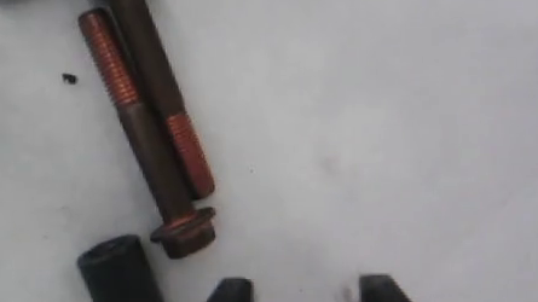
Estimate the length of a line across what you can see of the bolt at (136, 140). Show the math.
Physical size ≈ 6.2 cm
Opposite edges: (93, 59), (196, 250)
Apparent size = sqrt((196 - 93)^2 + (250 - 59)^2) = 217 px
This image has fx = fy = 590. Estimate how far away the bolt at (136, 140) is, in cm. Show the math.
Distance = focal length * physical size / apparent size = 590 * 6.2 / 217 = 16.9 cm
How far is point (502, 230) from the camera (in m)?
0.242
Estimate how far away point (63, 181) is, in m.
0.170
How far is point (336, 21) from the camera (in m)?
0.206
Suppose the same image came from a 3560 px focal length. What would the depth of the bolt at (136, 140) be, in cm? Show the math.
Distance = focal length * physical size / apparent size = 3560 * 6.2 / 217 = 101.7 cm
